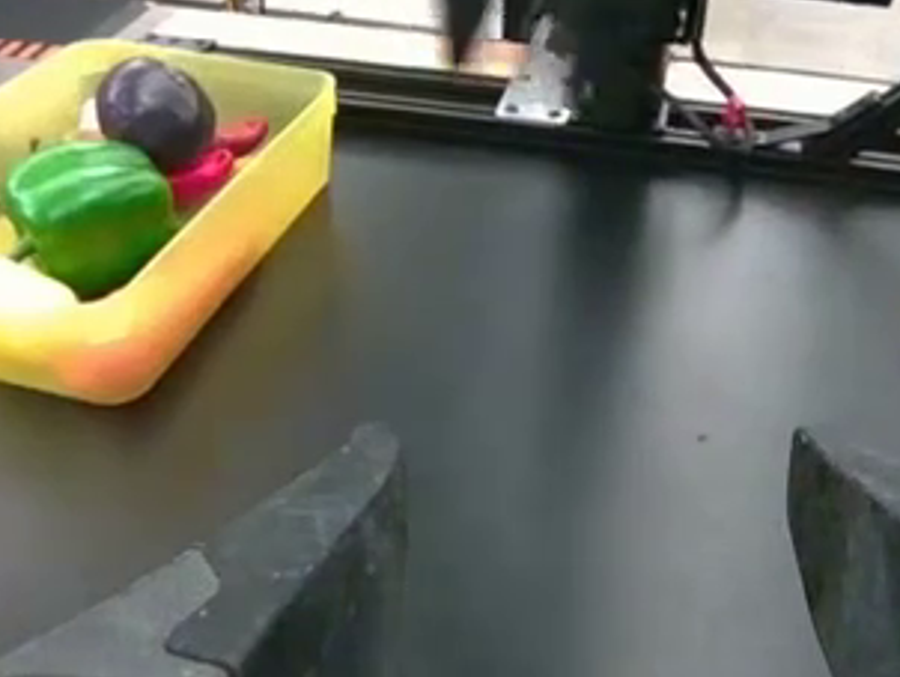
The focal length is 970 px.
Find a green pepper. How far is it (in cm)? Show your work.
Location: (84, 195)
Edges: (36, 258), (141, 153)
Size in pixels = √((141 − 36)² + (258 − 153)²) = 148 px
Actual size ≈ 7.5 cm
Depth = focal length × actual size / size in pixels = 970 × 7.5 / 148 = 49.2 cm
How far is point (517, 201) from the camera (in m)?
0.605
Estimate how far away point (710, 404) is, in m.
0.466
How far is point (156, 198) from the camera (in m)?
0.503
